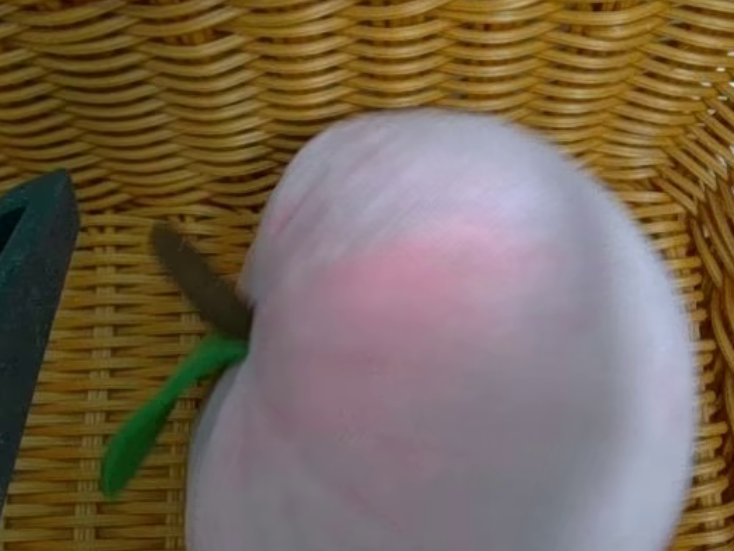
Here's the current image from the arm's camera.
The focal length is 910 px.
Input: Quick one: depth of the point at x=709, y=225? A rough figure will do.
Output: 0.25m.
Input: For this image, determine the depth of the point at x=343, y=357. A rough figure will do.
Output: 0.17m.
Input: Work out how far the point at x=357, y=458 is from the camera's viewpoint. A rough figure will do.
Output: 0.16m.
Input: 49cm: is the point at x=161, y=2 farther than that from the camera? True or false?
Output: False.
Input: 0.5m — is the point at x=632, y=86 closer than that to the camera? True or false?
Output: True.
